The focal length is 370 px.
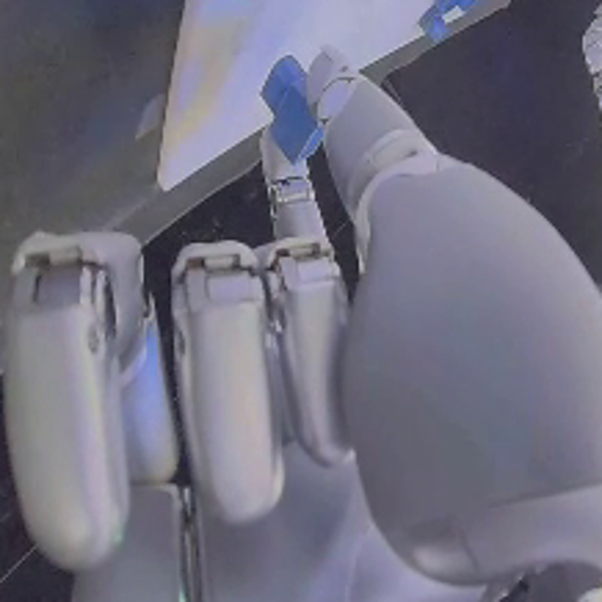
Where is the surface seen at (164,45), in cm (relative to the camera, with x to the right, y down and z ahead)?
(-4.7, -6.3, 10.6)

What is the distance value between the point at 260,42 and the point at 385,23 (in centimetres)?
12.2

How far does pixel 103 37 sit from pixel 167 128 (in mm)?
61

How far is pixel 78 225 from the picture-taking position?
0.155 metres

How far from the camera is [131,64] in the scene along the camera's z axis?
0.337 feet

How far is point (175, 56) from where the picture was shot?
114mm

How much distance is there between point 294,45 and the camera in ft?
0.495

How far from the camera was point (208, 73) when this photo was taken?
0.414 feet

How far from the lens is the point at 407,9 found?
0.702ft

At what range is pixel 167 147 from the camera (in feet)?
0.512

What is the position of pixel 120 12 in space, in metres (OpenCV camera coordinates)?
(-0.052, -0.057, 0.082)

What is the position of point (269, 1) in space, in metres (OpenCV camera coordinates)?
(-0.014, -0.080, 0.109)

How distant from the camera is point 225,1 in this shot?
9.7 cm

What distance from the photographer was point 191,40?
0.341 feet

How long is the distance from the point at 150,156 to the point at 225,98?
4.1cm
